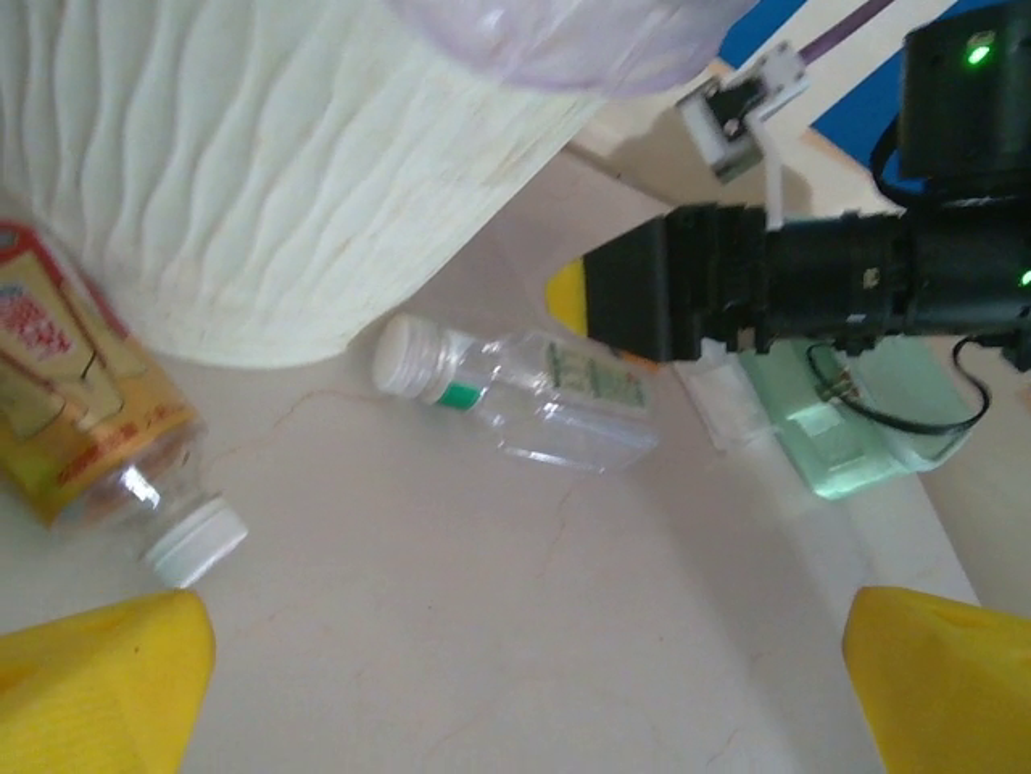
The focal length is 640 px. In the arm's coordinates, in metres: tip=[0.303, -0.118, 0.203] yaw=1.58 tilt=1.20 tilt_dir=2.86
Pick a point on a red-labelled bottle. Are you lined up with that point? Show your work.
Red-labelled bottle: at (81, 387)
Where the gripper would land, going straight down: (205, 762)
Offset right in the image ≈ -0.076 m
Offset up in the image ≈ 0.089 m
Image right, in the arm's axes = (cos(yaw), sin(yaw)) = (cos(1.58), sin(1.58)) = (-0.009, 1.000)
Image up, in the arm's axes = (-sin(yaw), cos(yaw)) = (-1.000, -0.009)
Move = offset right × image right + offset up × image up = -0.076 × (-0.009, 1.000) + 0.089 × (-1.000, -0.009) = (-0.088, -0.077) m
Target = tip + move = (0.303, -0.118) + (-0.088, -0.077) = (0.215, -0.195) m
Length of the move = √((-0.088)² + (-0.077)²) = 0.117 m
Lined up (within 0.02 m)? 0.117 ≥ 0.02, so no
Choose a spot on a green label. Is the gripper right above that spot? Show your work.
Green label: at (459, 395)
Where the gripper would land, going straight down: (205, 762)
Offset right in the image ≈ 0.068 m
Offset up in the image ≈ 0.159 m
Image right, in the arm's axes = (cos(yaw), sin(yaw)) = (cos(1.58), sin(1.58)) = (-0.009, 1.000)
Image up, in the arm's axes = (-sin(yaw), cos(yaw)) = (-1.000, -0.009)
Move = offset right × image right + offset up × image up = 0.068 × (-0.009, 1.000) + 0.159 × (-1.000, -0.009) = (-0.160, 0.067) m
Target = tip + move = (0.303, -0.118) + (-0.160, 0.067) = (0.143, -0.051) m
Length of the move = √((-0.160)² + 0.067²) = 0.173 m
Lined up (within 0.02 m)? 0.173 ≥ 0.02, so no
